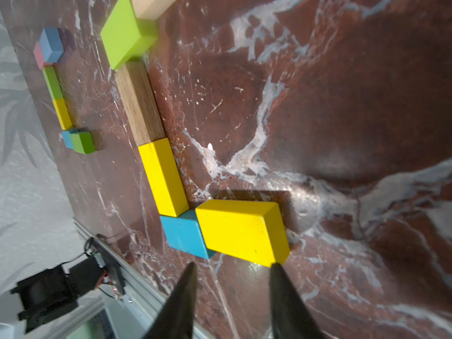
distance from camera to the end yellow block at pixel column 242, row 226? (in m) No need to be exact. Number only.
0.12
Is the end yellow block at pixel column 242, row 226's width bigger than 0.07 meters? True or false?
false
